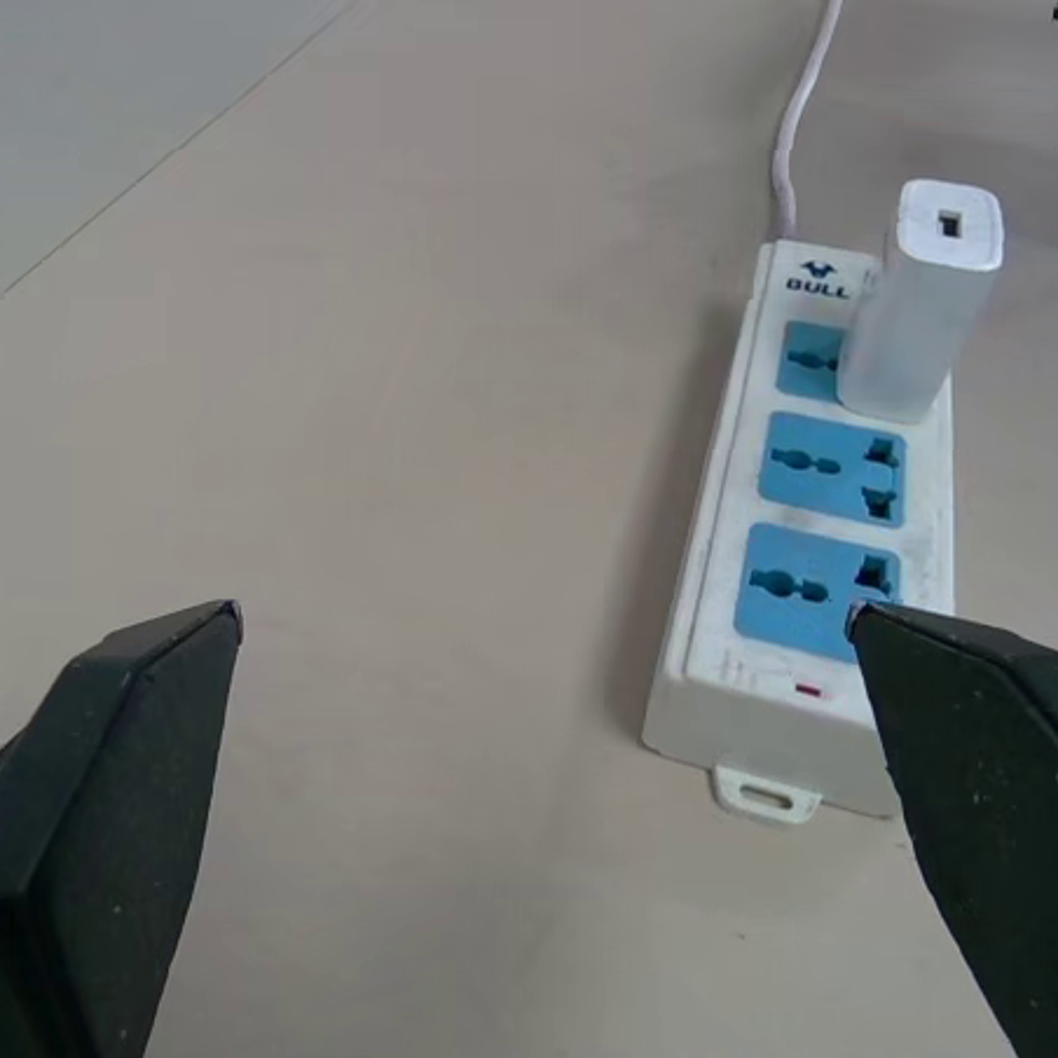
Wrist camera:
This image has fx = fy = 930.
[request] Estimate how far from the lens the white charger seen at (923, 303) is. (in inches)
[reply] 8.3 in
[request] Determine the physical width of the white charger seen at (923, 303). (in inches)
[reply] 0.9 in
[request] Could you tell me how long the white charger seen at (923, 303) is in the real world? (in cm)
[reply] 5.7 cm
